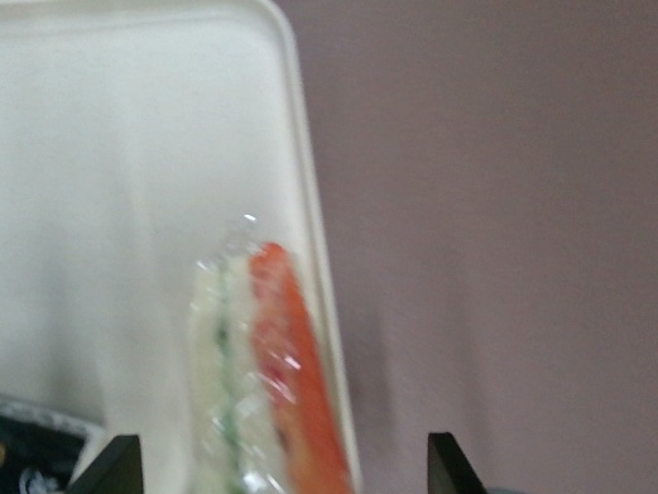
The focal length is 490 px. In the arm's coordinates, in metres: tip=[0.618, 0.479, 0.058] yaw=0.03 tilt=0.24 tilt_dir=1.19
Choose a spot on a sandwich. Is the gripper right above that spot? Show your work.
Sandwich: pixel (272, 396)
Going straight down, the gripper lands at: (288, 425)
Error right in the picture ≈ -0.006 m
Error up in the picture ≈ 0.010 m
Picture right, in the arm's axes = (cos(yaw), sin(yaw)) = (cos(0.03), sin(0.03)) = (1.000, 0.030)
Picture up, in the arm's axes = (-sin(yaw), cos(yaw)) = (-0.030, 1.000)
Move = error right × picture right + error up × picture up = -0.006 × (1.000, 0.030) + 0.010 × (-0.030, 1.000) = (-0.006, 0.010) m
New position = tip + move = (0.618, 0.479) + (-0.006, 0.010) = (0.612, 0.489) m
Distance to move = √((-0.006)² + 0.010²) = 0.012 m
Lined up (within 0.02 m)? 0.012 < 0.02, so yes
